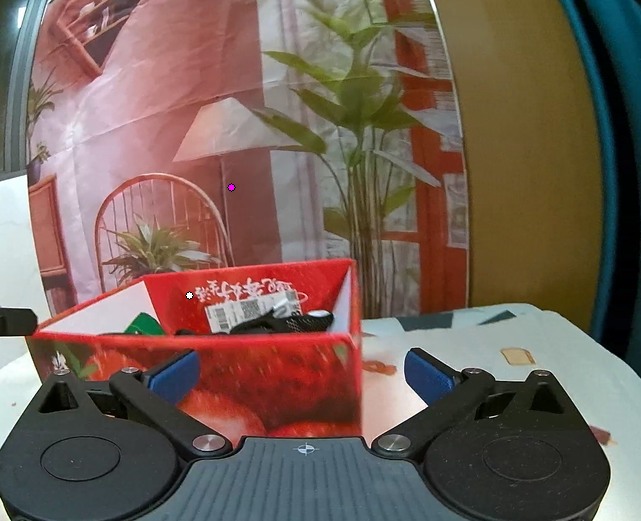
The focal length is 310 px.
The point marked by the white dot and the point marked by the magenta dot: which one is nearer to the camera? The point marked by the white dot
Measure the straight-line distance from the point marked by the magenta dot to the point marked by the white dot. 0.329 meters
